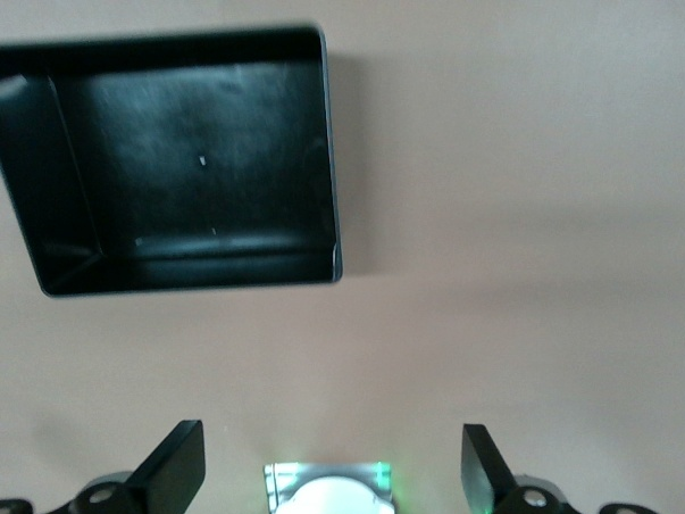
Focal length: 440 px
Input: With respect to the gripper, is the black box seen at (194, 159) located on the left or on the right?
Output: Left
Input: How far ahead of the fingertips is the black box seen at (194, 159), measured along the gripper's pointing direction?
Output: 14.6 in
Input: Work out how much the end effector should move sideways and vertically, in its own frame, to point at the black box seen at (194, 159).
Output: Left by 7.3 in, up by 6.0 in
